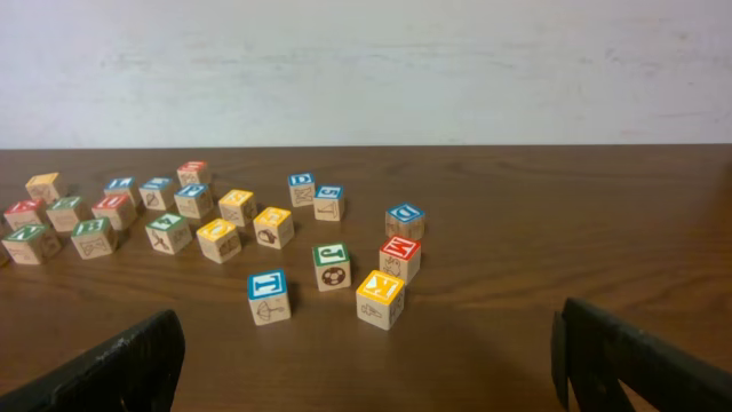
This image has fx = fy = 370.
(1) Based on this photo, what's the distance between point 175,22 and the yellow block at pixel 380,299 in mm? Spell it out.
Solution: five hundred ten millimetres
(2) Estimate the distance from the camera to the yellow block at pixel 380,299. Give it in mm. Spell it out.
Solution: two hundred eighty-eight millimetres
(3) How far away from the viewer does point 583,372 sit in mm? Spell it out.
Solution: eighty-four millimetres
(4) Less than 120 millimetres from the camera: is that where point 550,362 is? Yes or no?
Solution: no
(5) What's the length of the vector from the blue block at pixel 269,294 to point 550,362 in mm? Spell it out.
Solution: two hundred eighteen millimetres
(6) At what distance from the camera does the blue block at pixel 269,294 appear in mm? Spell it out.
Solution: two hundred ninety-five millimetres
